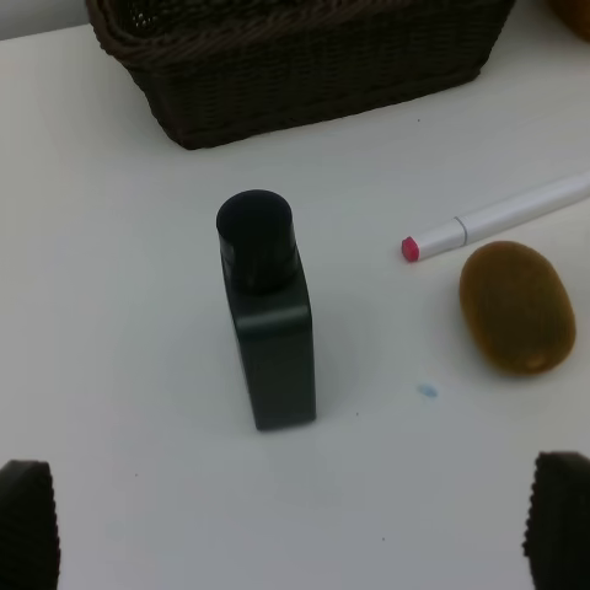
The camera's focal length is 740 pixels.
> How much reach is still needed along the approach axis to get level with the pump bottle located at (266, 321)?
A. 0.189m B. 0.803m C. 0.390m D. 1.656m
A
